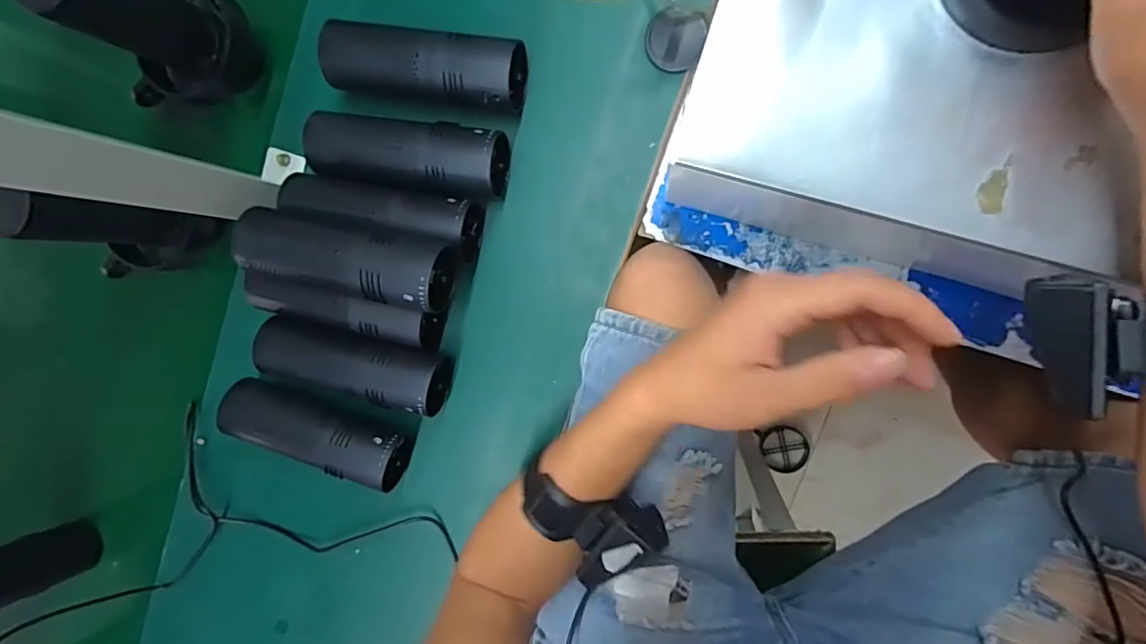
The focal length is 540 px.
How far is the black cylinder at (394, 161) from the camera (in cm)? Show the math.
Edge pixels: (302, 136), (509, 168)
Physical size: about 17.8 cm
Apparent size = sqrt((509 - 302)^2 + (168 - 136)^2) = 209 px
Depth = focal length * physical size / apparent size = 540 * 17.8 / 209 = 46.0 cm
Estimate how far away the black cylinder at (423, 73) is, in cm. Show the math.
Edge pixels: (318, 49), (526, 79)
Physical size: about 17.9 cm
Apparent size = sqrt((526 - 318)^2 + (79 - 49)^2) = 210 px
Depth = focal length * physical size / apparent size = 540 * 17.9 / 210 = 46.0 cm
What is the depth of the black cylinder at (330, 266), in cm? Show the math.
Edge pixels: (232, 233), (454, 282)
Physical size: about 17.7 cm
Apparent size = sqrt((454 - 232)^2 + (282 - 233)^2) = 227 px
Depth = focal length * physical size / apparent size = 540 * 17.7 / 227 = 42.1 cm
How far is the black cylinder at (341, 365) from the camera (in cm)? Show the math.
Edge pixels: (253, 342), (450, 389)
Physical size: about 18.1 cm
Apparent size = sqrt((450 - 253)^2 + (389 - 342)^2) = 203 px
Depth = focal length * physical size / apparent size = 540 * 18.1 / 203 = 48.1 cm
